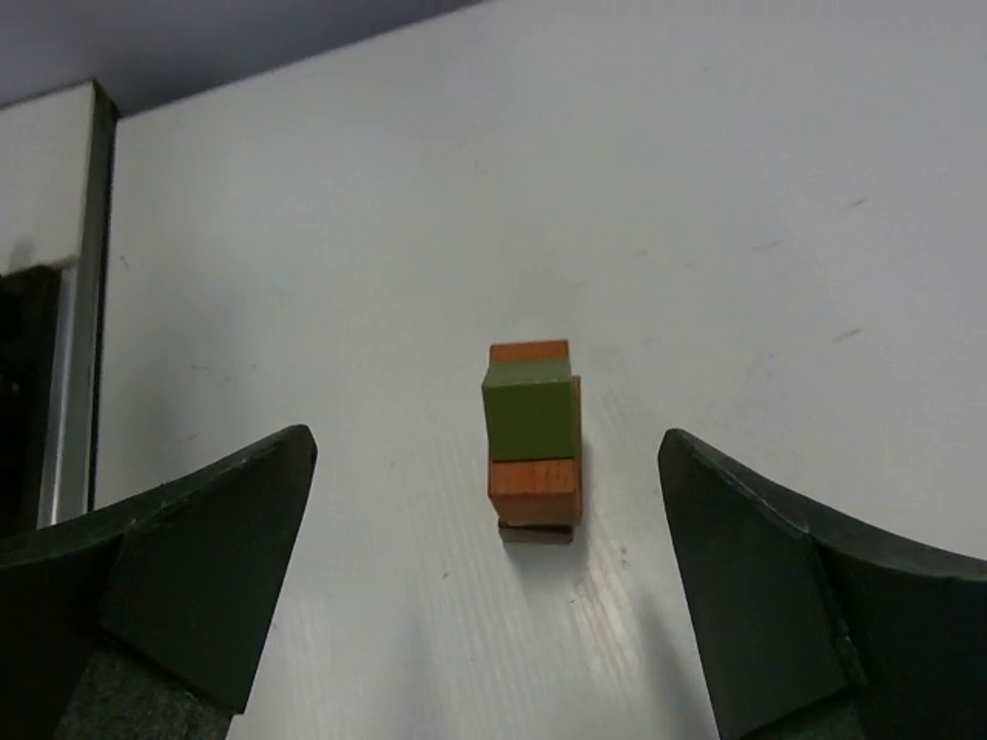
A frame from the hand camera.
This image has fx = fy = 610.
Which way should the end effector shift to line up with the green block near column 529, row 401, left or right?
Right, no doubt.
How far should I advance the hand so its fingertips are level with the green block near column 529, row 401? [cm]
Approximately 4 centimeters.
